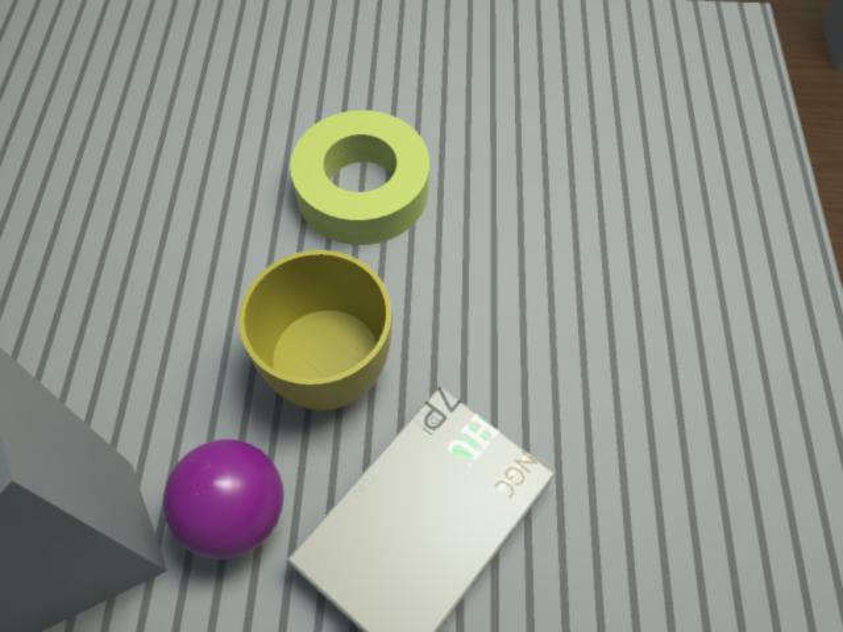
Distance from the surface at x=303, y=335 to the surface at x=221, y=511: 3 inches
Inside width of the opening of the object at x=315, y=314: 2 inches
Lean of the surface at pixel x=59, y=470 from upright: 0°
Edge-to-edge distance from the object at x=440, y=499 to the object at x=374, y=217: 3 inches
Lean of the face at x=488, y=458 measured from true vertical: 90°
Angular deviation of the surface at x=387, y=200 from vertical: 90°
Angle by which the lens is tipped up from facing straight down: 28°
